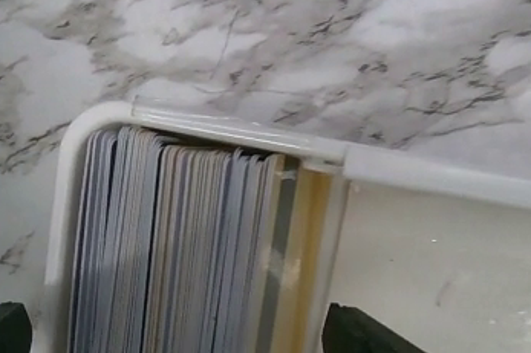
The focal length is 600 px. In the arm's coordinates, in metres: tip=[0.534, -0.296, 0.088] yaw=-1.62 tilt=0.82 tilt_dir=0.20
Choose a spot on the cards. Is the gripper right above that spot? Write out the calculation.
Cards: at (167, 306)
Going straight down, the gripper lands at: (175, 320)
Error right in the image ≈ -0.002 m
Error up in the image ≈ 0.003 m
Image right, in the arm's axes = (cos(yaw), sin(yaw)) = (cos(-1.62), sin(-1.62)) = (-0.049, -0.999)
Image up, in the arm's axes = (-sin(yaw), cos(yaw)) = (0.999, -0.049)
Move = error right × image right + error up × image up = -0.002 × (-0.049, -0.999) + 0.003 × (0.999, -0.049) = (0.003, 0.002) m
New position = tip + move = (0.534, -0.296) + (0.003, 0.002) = (0.537, -0.294) m
Distance to move = √(0.003² + 0.002²) = 0.004 m
Lined up (within 0.02 m)? 0.004 < 0.02, so yes
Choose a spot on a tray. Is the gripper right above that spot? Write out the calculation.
Tray: at (504, 184)
Going straight down, the gripper lands at: (175, 320)
Error right in the image ≈ 0.071 m
Error up in the image ≈ 0.033 m
Image right, in the arm's axes = (cos(yaw), sin(yaw)) = (cos(-1.62), sin(-1.62)) = (-0.049, -0.999)
Image up, in the arm's axes = (-sin(yaw), cos(yaw)) = (0.999, -0.049)
Move = error right × image right + error up × image up = 0.071 × (-0.049, -0.999) + 0.033 × (0.999, -0.049) = (0.029, -0.073) m
New position = tip + move = (0.534, -0.296) + (0.029, -0.073) = (0.563, -0.369) m
Distance to move = √(0.029² + (-0.073)²) = 0.079 m
Lined up (within 0.02 m)? 0.079 ≥ 0.02, so no
